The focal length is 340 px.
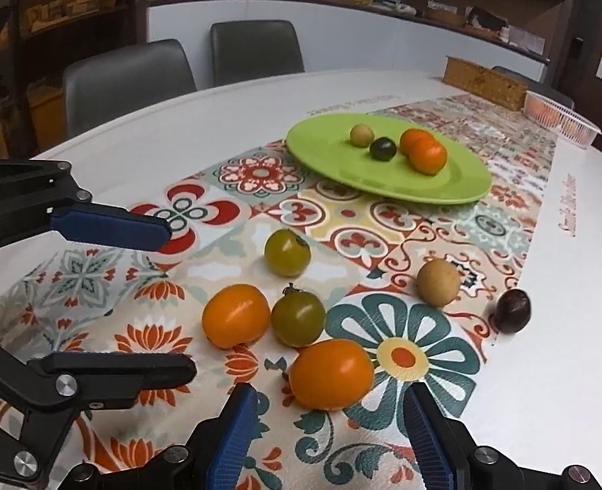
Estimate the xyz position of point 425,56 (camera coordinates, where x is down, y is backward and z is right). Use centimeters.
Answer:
(-119.8, -175.0, 71.7)

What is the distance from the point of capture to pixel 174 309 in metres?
0.19

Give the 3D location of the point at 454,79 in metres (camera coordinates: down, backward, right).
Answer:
(-0.549, -0.905, 0.464)

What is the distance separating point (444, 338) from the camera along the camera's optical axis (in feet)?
0.59

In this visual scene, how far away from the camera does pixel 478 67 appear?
2.727ft

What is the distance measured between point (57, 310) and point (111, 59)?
2.863 feet

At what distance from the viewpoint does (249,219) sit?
0.26 meters

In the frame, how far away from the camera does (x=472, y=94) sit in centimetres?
87.3

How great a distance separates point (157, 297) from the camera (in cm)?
19.3

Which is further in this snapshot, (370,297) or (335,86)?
(335,86)

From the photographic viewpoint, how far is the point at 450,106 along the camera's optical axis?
65.8 centimetres

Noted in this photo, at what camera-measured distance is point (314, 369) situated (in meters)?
0.13

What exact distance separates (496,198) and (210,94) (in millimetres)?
507

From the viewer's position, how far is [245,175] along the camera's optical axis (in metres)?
0.31

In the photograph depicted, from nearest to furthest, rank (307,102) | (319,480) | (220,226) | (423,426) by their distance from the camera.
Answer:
(423,426) < (319,480) < (220,226) < (307,102)

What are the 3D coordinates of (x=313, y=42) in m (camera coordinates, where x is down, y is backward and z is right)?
(-0.936, -1.349, 0.035)

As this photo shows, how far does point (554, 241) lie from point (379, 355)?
0.25 m

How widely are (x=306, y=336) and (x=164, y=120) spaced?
436 millimetres

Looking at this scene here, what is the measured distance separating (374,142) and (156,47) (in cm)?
82.4

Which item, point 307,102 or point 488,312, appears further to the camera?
point 307,102

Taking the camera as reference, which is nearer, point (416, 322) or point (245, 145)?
point (416, 322)

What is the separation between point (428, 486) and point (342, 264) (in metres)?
0.16

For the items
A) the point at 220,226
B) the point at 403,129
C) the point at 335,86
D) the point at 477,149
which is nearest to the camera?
the point at 220,226
